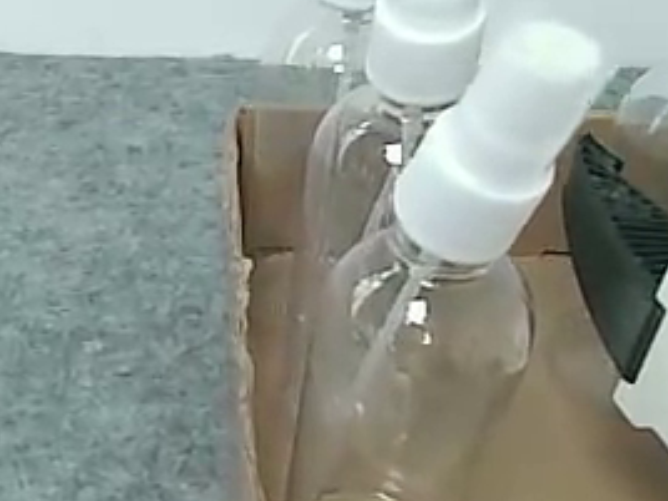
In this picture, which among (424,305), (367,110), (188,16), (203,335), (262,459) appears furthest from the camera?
(188,16)

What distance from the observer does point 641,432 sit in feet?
1.05

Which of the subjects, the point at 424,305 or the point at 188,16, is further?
the point at 188,16

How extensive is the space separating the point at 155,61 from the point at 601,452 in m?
0.23

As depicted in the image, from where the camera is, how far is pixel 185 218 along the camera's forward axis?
37.3 cm

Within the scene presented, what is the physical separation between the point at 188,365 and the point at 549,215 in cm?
12.4

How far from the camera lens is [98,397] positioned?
0.31m

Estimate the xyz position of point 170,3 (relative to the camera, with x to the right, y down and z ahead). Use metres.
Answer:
(-0.064, -0.095, 0.447)

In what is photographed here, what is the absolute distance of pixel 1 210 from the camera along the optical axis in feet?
1.20

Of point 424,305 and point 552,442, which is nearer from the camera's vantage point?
point 424,305

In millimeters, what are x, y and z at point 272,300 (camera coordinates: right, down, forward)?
(-18, 15, 342)

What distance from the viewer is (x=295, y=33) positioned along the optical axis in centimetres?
29.5

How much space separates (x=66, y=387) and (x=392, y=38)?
0.14 meters

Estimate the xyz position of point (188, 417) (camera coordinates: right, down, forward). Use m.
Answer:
(-0.039, 0.046, 0.305)

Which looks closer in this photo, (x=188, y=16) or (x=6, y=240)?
(x=6, y=240)

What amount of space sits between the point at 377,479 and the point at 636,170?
108 mm

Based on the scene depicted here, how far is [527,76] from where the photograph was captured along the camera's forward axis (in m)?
0.18

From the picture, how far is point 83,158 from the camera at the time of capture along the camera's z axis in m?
0.39

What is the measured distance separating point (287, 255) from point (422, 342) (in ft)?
0.46

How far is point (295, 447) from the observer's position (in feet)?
0.92

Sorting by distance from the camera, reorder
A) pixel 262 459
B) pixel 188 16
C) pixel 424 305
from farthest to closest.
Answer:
pixel 188 16 → pixel 262 459 → pixel 424 305

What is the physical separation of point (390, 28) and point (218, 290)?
0.13 meters

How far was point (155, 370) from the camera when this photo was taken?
1.043 ft
